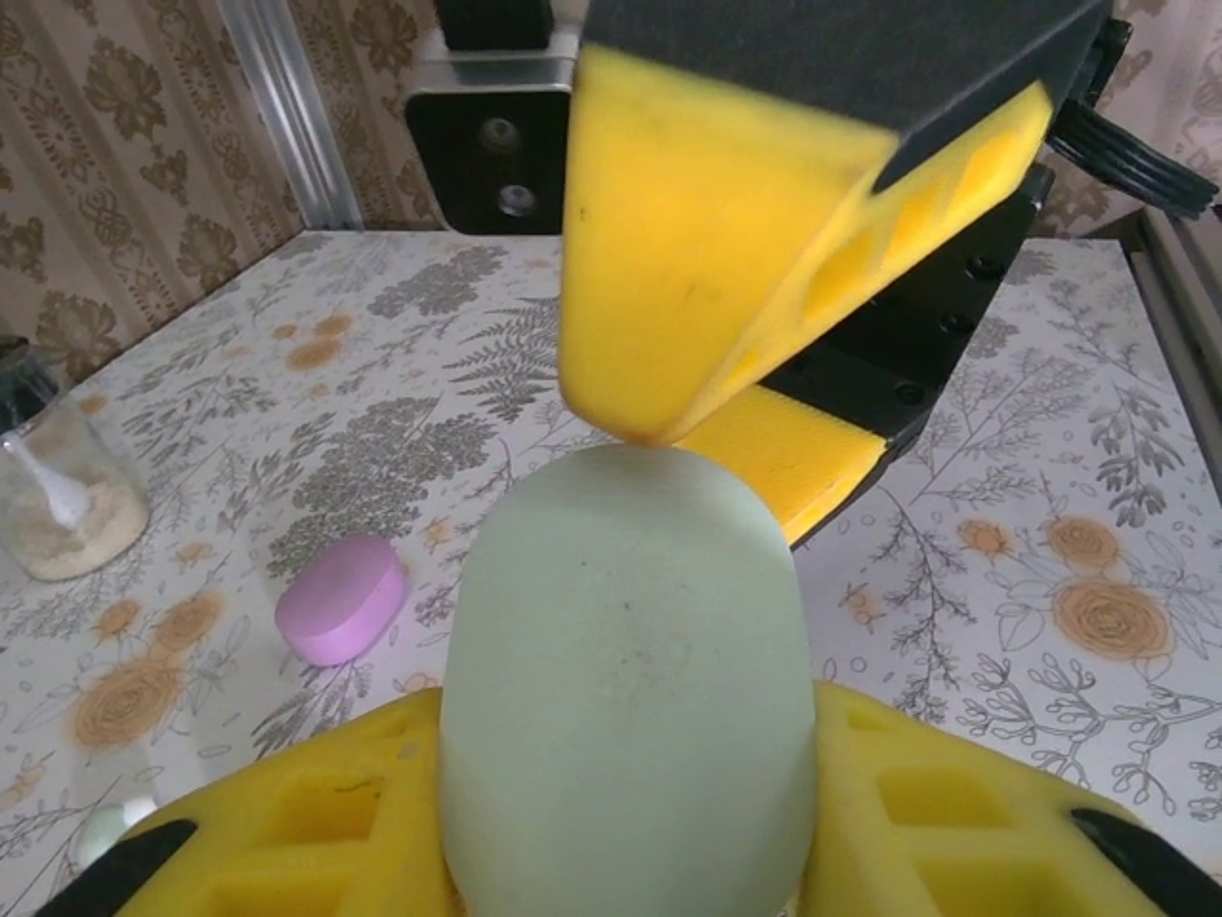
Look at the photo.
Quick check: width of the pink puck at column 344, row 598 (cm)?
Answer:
5.6
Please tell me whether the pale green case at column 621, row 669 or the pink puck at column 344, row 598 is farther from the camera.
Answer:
pink puck
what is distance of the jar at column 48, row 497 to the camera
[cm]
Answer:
35.7
